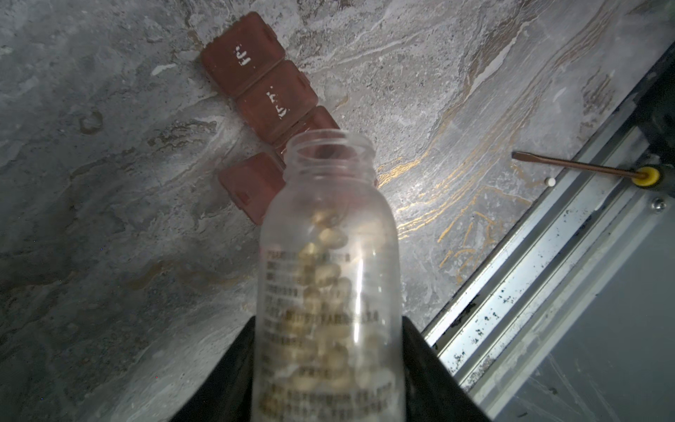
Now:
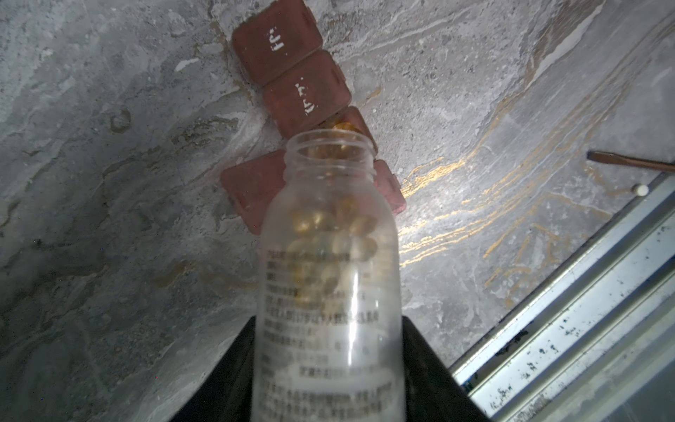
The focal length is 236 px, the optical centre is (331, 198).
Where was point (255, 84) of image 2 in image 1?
[235, 90]
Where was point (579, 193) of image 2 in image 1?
[508, 186]
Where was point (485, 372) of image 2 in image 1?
[443, 342]
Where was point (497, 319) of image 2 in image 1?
[451, 294]
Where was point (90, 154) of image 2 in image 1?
[56, 156]
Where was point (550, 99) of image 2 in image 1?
[483, 110]
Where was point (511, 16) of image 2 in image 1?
[450, 41]
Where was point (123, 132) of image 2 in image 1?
[94, 134]
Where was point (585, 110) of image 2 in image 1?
[508, 119]
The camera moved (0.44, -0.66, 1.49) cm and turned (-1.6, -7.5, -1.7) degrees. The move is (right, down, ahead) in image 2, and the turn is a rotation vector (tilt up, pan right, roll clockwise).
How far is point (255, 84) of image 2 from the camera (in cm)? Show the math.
In image 1: (235, 90)
Lens distortion: small, but non-square pixels can throw off triangulation
Depth ≈ 11.8 cm
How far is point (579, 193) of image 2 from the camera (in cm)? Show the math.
In image 1: (508, 186)
Lens distortion: small
With the camera's turn undone = (508, 186) rotated by (1.6, 7.5, 1.7) degrees = (563, 184)
Shift in x = 563 - 579 = -16 px
Pixels from centre = 563 - 331 = 232 px
Depth = (focal length · move right - pixels from centre · move ahead) / shift = (236 · 0.44 - 232 · 1.49) / (-16) = (103.84 - 345.68) / (-16) = -241.84 / (-16) = 15.1 cm
